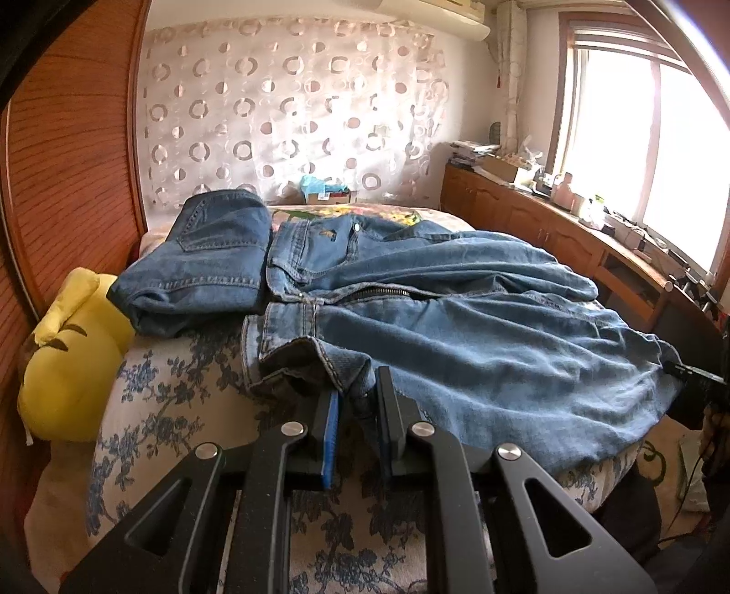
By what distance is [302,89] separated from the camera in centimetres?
141.0

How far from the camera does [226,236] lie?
0.937 ft

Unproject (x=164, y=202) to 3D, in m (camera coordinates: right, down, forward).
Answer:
(-1.366, -0.739, 1.548)

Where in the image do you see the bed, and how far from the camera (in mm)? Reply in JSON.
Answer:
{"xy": [174, 411], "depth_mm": 159}

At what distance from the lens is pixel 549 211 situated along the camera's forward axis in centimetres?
118.8

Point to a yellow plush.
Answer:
(69,357)

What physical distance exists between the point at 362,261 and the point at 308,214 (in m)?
0.982

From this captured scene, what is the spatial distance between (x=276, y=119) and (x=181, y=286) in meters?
1.795

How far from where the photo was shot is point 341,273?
0.969ft

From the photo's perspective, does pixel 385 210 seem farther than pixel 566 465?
Yes

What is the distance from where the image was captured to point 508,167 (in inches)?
56.99

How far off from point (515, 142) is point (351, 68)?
127.3cm

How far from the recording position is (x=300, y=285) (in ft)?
0.886

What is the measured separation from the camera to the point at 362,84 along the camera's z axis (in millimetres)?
1467

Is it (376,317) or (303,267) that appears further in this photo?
(303,267)

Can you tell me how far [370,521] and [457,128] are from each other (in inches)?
92.87

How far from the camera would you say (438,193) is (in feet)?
6.745

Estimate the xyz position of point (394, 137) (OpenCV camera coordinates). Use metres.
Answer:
(0.257, -1.201, 1.732)

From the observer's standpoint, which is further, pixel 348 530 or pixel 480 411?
pixel 480 411
